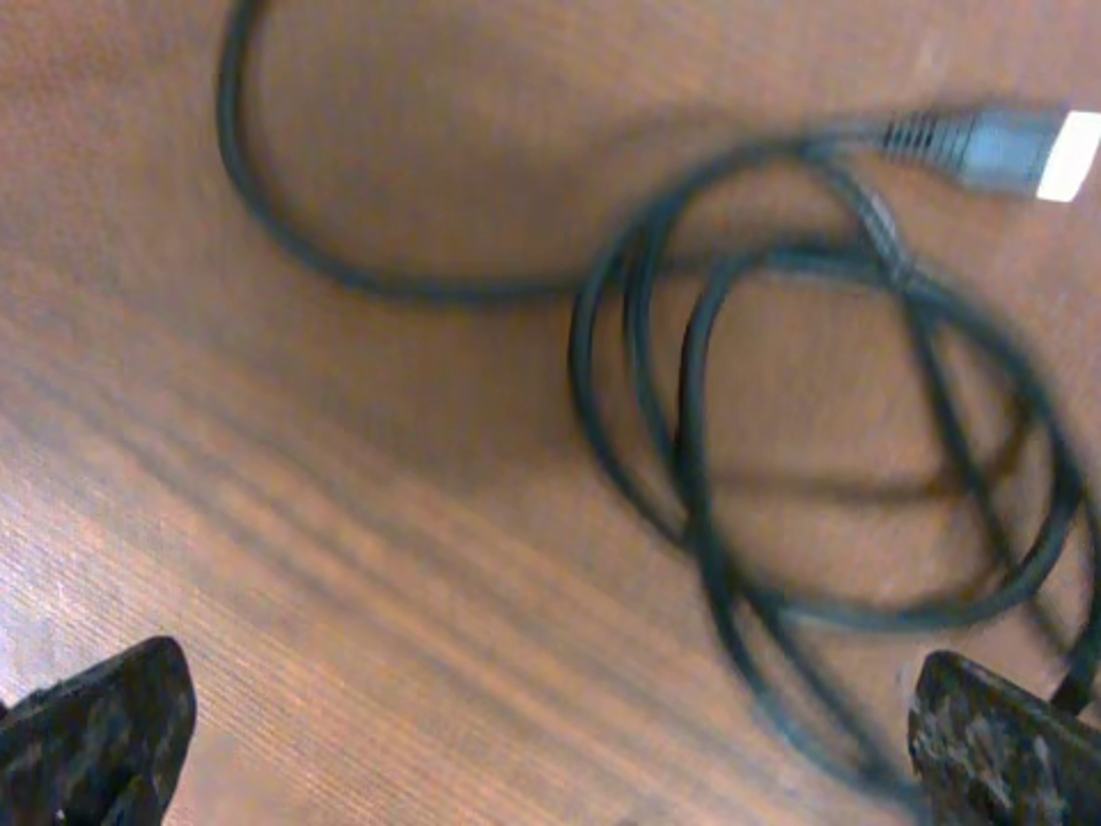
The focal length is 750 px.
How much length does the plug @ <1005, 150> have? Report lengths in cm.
6.0
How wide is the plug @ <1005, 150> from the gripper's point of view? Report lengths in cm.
2.4
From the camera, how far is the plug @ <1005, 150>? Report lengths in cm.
21.0
